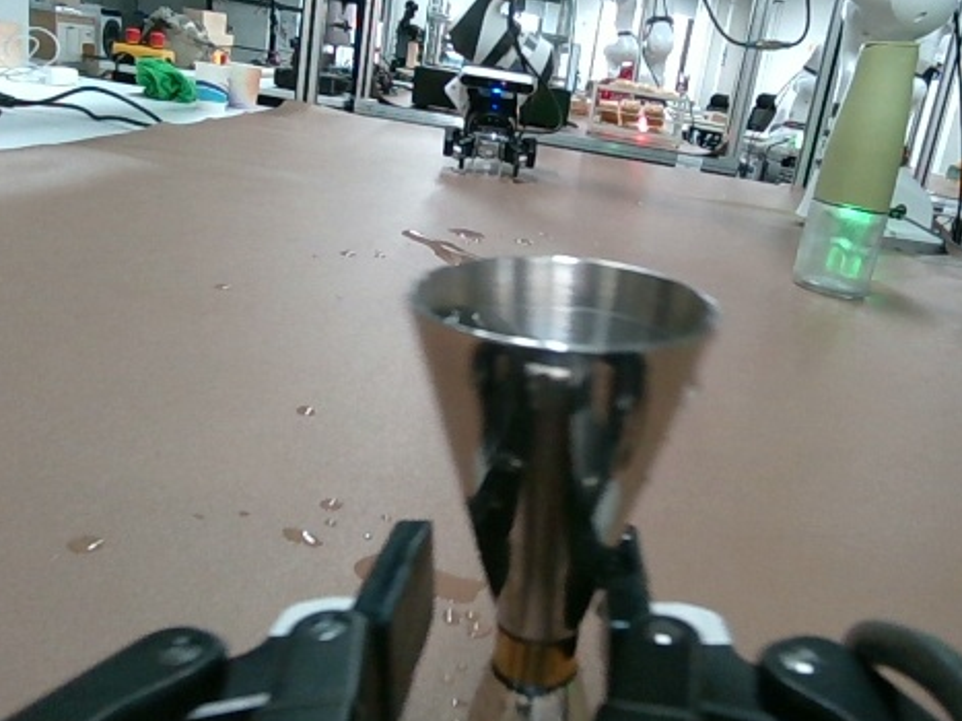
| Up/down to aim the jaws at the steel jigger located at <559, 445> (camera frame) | Up. |
